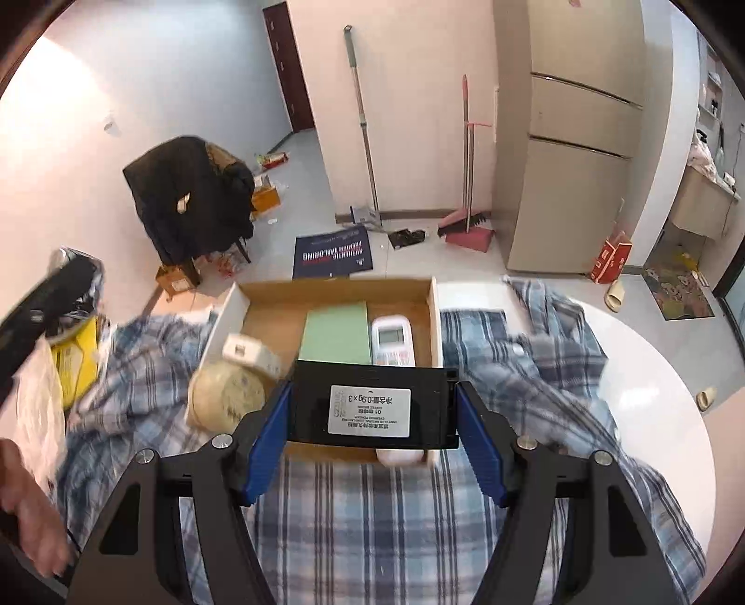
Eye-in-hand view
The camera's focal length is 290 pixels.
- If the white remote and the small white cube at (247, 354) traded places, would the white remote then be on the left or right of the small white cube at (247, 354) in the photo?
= left
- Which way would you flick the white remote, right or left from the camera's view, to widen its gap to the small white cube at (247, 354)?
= right
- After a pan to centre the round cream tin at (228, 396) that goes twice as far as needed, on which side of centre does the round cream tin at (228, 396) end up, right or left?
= right
